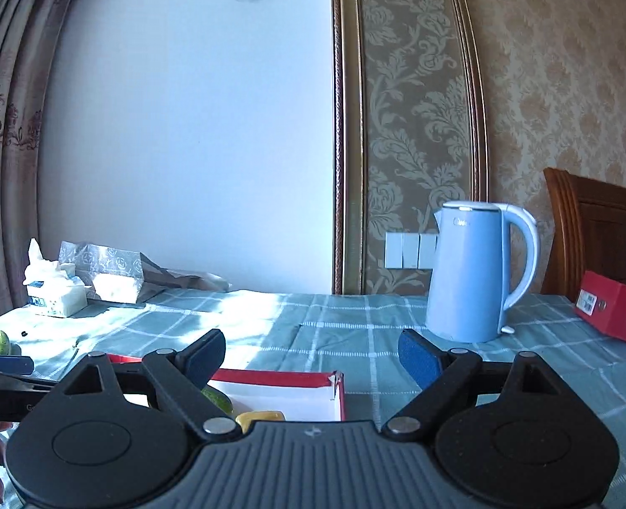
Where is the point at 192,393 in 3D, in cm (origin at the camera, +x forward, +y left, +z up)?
(6.6, 2.9, -3.3)

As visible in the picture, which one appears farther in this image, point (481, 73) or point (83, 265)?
point (481, 73)

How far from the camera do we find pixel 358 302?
693 mm

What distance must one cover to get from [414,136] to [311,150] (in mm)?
268

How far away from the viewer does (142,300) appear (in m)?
0.635

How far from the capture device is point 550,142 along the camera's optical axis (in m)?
0.732

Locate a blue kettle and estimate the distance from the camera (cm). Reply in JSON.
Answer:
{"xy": [471, 272], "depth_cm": 47.1}

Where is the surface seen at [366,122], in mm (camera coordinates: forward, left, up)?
(739, -136, 332)

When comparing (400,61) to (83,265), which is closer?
(83,265)

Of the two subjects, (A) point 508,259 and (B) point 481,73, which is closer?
(A) point 508,259

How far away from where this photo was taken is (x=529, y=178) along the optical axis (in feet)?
2.490

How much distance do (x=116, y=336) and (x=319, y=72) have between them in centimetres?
78.2

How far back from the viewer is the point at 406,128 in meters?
0.733

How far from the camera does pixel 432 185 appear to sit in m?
0.750

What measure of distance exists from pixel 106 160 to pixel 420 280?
43.32 inches

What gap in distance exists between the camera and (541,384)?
0.224ft

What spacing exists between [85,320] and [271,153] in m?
0.619

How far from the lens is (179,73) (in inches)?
32.87

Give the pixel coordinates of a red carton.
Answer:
(614, 306)
